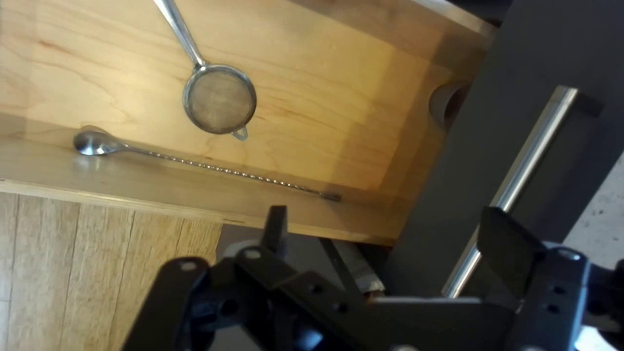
Operator: Let me know the depth of the top drawer @ (487, 142). [inches] No need to be exact. Digits only.
Robot: 12
Operator: Range to the pulled-out wooden drawer @ (312, 117) (inches)? No need to be exact. Digits only.
Robot: 17
Operator: Is the metal handle @ (534, 146) nearer to the camera than pixel (491, 91), or the other way round?
Robot: metal handle @ (534, 146)
